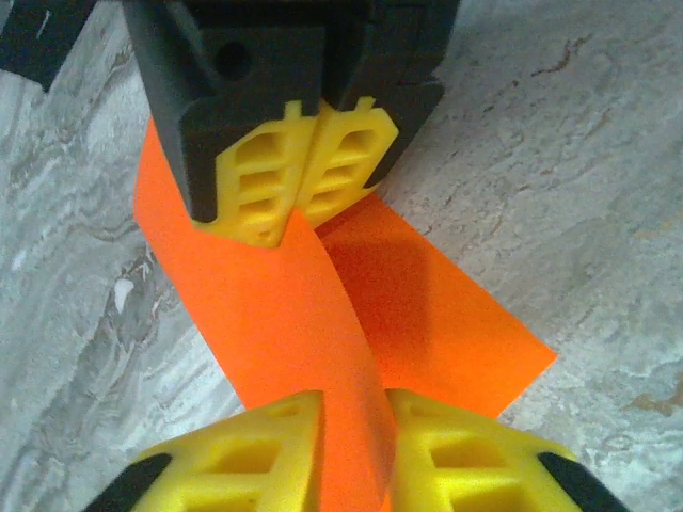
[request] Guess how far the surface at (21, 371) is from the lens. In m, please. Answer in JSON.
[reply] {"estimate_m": 0.32}
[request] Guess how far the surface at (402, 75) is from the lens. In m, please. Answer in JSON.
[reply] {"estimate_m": 0.08}
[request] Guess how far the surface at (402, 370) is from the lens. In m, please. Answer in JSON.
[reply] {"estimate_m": 0.13}
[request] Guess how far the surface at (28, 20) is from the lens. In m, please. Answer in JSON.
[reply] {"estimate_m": 0.30}
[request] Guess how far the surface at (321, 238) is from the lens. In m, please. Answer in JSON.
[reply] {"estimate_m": 0.15}
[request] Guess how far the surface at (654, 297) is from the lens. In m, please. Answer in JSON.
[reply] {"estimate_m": 0.10}
